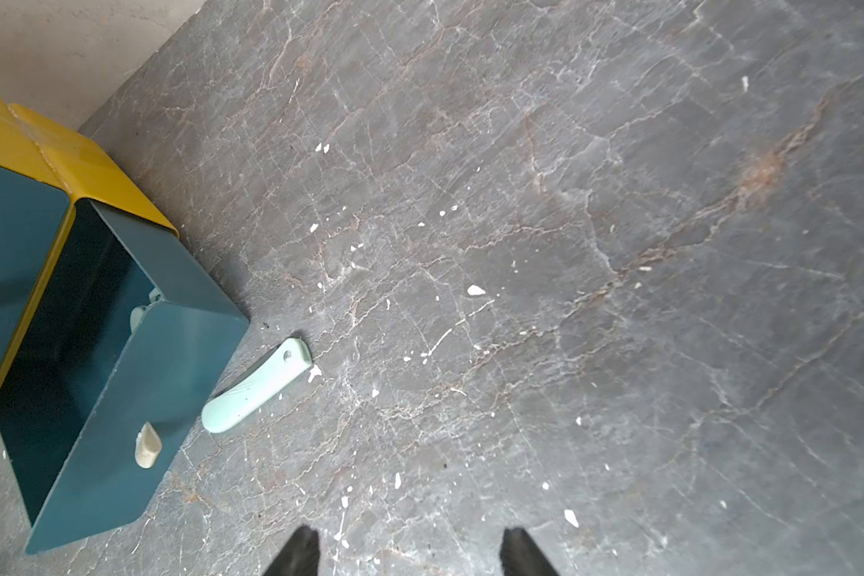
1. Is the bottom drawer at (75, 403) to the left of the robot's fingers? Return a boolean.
true
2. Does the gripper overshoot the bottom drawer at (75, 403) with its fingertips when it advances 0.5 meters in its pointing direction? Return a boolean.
true
